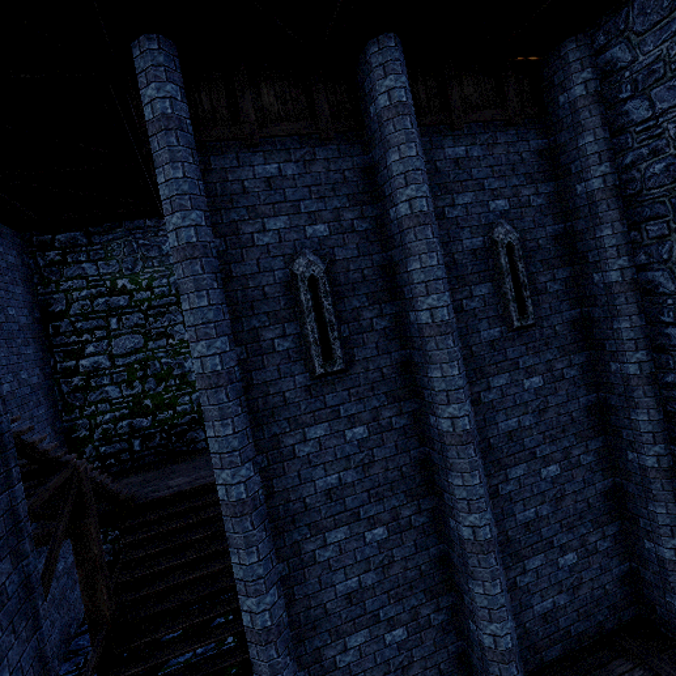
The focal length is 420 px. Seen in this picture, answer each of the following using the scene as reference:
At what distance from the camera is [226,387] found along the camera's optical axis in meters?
4.84

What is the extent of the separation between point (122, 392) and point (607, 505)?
38.2 feet

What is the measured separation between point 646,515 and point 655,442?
131 cm

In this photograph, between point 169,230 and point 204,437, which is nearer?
point 169,230

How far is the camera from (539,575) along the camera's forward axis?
7.18 m

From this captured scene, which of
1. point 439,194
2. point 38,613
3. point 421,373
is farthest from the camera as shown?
point 439,194

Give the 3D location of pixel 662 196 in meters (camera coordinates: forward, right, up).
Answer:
(6.04, 4.68, 2.06)

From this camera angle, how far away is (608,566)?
7602 mm

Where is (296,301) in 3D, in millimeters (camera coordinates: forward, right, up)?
(5882, -602, 532)

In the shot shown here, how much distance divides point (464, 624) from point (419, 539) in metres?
1.39

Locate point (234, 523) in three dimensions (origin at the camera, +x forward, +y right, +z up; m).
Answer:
(4.96, -1.20, -2.12)

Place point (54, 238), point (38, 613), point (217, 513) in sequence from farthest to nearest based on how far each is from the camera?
point (54, 238), point (217, 513), point (38, 613)

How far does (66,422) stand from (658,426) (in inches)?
524

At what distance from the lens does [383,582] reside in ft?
20.9

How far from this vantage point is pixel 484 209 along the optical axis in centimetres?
679

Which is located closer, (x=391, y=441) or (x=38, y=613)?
(x=38, y=613)

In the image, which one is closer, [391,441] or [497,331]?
[391,441]

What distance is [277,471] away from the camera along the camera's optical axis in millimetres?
5882

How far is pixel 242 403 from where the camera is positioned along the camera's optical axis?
5034 mm

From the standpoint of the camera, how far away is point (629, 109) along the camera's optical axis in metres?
6.14

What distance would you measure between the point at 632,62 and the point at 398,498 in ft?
23.8

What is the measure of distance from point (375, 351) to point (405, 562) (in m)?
3.16

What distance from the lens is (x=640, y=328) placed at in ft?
21.9
